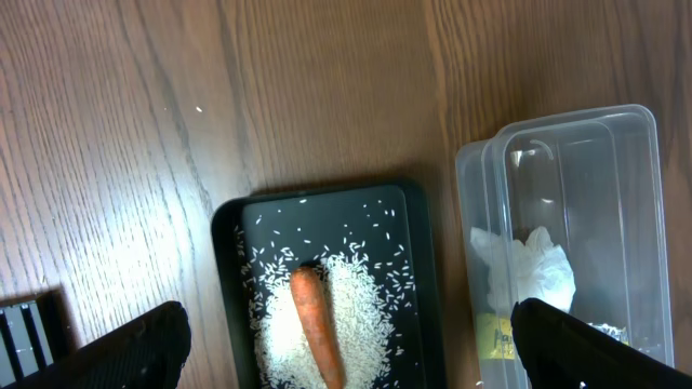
The image puts the spot at (101, 32) at a depth of 11.9 inches.
The spot at (668, 232) and the spot at (45, 34) are 25.6 inches apart.
Seen from the camera, the spot at (45, 34) lies at a depth of 11.8 inches.
The spot at (668, 232) sits 15.3 inches from the camera.
The range from the camera to the spot at (481, 56) is 13.6 inches.
The actual distance between the spot at (481, 56) and the spot at (380, 51) is close to 4.0 inches.
